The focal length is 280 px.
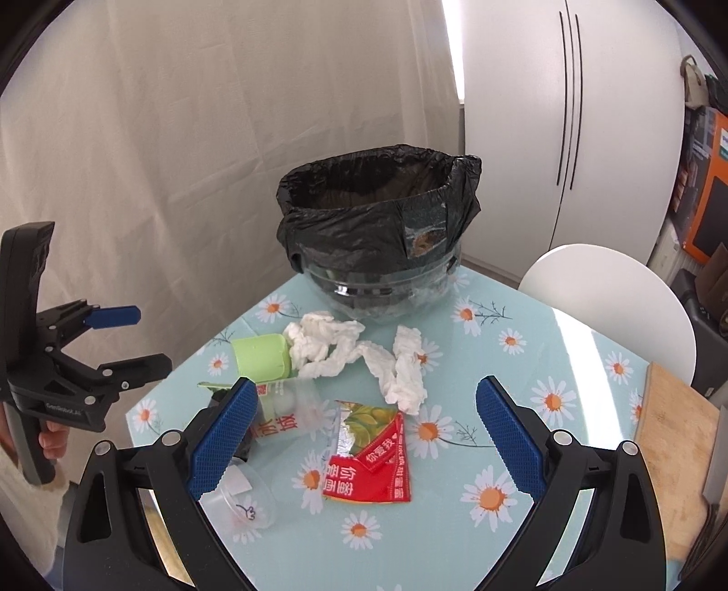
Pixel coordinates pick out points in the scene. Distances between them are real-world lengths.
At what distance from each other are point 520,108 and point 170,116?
1.192 metres

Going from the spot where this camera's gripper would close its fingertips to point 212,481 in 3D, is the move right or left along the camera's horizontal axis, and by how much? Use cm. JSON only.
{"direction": "left", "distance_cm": 4.8}

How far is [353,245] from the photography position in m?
0.269

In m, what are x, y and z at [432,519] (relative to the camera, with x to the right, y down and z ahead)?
(0.066, 0.207, 0.202)

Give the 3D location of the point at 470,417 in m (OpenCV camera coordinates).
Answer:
(0.117, 0.126, 0.274)

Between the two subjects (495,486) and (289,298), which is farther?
(289,298)

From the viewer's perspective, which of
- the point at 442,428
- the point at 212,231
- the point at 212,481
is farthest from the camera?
the point at 212,231

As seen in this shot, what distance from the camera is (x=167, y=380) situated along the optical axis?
0.361 meters

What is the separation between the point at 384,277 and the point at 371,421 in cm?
15.2

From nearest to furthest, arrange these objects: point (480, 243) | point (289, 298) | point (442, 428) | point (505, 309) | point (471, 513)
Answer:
point (471, 513) → point (442, 428) → point (505, 309) → point (289, 298) → point (480, 243)

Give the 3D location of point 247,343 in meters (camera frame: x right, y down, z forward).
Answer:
(-0.156, 0.055, 0.352)

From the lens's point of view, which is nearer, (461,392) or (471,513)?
(471,513)

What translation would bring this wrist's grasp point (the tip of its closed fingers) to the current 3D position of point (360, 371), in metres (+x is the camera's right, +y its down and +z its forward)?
(-0.004, 0.048, 0.209)

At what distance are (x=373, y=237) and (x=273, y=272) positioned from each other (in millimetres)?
504

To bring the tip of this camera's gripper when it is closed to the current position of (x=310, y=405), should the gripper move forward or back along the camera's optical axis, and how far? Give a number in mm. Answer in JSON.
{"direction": "forward", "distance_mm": 130}

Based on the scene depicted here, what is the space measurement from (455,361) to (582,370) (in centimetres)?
18.2

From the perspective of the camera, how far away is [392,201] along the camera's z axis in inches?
9.40

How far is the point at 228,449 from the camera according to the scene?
80 millimetres

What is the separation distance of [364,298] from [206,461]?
0.279m

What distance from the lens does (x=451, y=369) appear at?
320mm

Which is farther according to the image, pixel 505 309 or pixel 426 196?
pixel 505 309

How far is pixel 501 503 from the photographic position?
0.198 meters

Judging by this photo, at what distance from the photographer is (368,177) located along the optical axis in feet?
1.437

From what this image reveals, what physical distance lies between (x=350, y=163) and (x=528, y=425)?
1.446 feet

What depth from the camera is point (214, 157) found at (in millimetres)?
458

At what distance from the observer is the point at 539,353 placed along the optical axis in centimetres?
31.0

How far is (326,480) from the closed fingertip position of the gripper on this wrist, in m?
0.172
